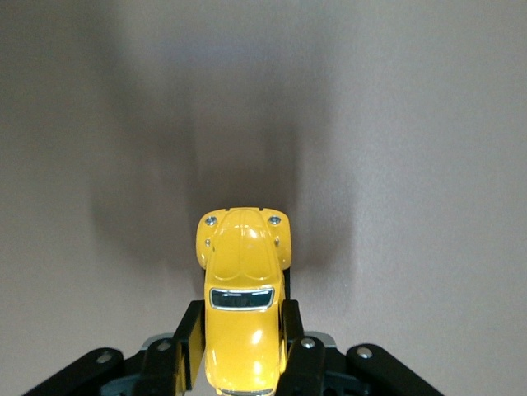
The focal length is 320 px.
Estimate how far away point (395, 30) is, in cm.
14.9
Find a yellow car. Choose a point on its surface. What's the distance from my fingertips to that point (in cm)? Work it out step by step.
Where the fingertips would meet: pixel (244, 315), depth ≈ 16.4 cm
Yellow car: pixel (242, 242), depth ≈ 13.8 cm
Ahead = object depth − fingertip depth = 13.8 − 16.4 = -2.6 cm
Right of the fingertips ≈ 0.1 cm
Down from the fingertips ≈ -4.1 cm
Straight-line distance = √(ahead² + right² + down²) = √((-2.6)² + 0.1² + (-4.1)²) = 4.9 cm
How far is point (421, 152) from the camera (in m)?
0.16
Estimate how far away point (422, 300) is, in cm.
17.0
